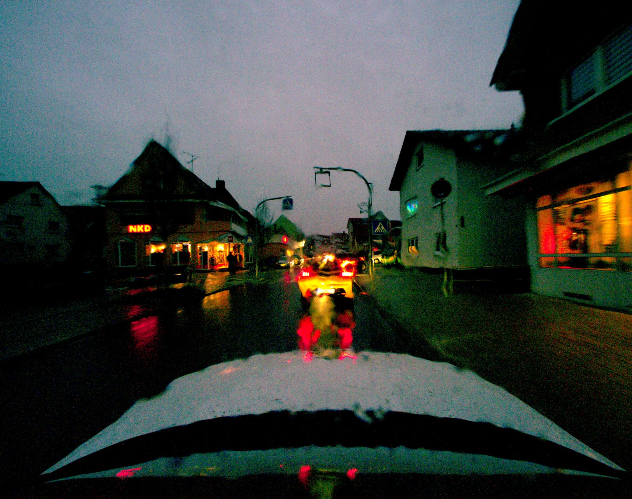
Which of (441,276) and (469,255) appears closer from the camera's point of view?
(469,255)

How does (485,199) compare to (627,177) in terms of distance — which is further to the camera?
(485,199)

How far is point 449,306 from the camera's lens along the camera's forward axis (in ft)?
21.7

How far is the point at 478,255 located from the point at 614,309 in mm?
6984

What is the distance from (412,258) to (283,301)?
12.5 m

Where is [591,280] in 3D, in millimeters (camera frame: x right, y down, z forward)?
(6462, 725, 5862)

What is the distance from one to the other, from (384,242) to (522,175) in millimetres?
18878

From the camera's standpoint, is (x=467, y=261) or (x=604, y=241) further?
(x=467, y=261)

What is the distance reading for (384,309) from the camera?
696 centimetres

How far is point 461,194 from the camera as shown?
39.7 feet

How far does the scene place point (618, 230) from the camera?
533cm

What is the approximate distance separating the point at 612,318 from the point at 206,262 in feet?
84.7

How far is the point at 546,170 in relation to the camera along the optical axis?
20.1 ft

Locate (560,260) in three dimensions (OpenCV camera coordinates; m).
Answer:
(6.59, 0.30, 6.76)

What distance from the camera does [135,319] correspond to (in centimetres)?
703

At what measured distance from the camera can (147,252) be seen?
85.8 ft

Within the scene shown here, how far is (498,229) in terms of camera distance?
39.5 ft

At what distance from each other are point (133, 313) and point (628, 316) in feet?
38.1

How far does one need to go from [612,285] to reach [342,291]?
19.9 ft

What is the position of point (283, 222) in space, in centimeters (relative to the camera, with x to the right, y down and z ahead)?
(-951, -776, 7719)

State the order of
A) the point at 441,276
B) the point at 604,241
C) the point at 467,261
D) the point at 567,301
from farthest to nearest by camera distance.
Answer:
the point at 441,276 → the point at 467,261 → the point at 567,301 → the point at 604,241

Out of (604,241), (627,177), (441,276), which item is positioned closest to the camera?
(627,177)

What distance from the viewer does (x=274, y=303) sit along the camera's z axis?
8.24 m
